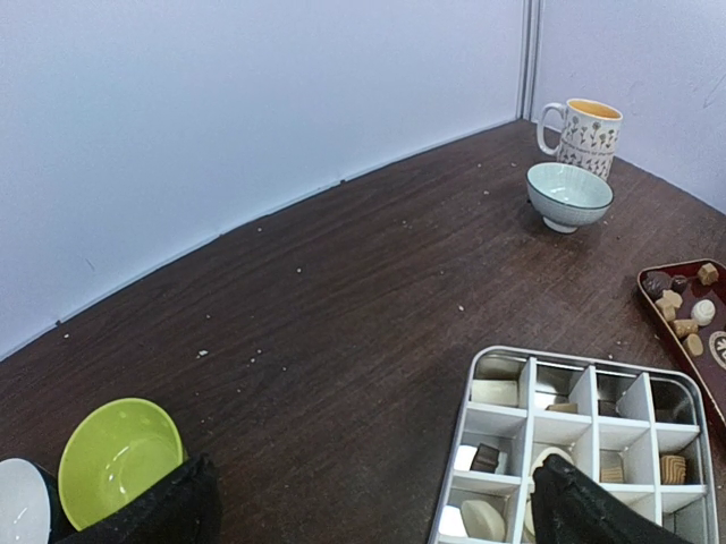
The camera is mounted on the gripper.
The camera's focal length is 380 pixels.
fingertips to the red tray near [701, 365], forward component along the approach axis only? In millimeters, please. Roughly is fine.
155mm
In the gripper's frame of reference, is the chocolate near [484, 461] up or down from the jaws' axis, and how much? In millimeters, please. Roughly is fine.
112mm down
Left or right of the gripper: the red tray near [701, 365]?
right
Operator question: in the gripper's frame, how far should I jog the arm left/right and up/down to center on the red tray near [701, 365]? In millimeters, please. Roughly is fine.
317mm right, 98mm down
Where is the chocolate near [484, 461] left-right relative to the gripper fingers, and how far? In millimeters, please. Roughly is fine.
71mm right
